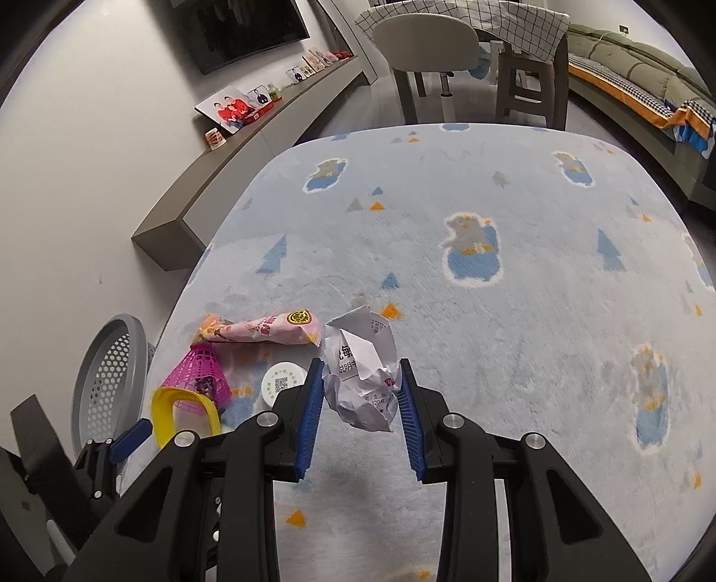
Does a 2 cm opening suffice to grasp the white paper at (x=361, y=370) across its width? Nope.
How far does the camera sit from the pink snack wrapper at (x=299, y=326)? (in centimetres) Close to 19.6 cm.
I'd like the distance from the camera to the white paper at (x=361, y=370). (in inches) I'd estimate 4.1 in.
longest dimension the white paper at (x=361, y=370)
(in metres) It measures roughly 0.052 m.
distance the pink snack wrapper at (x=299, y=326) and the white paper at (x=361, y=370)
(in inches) The distance is about 4.1 in.
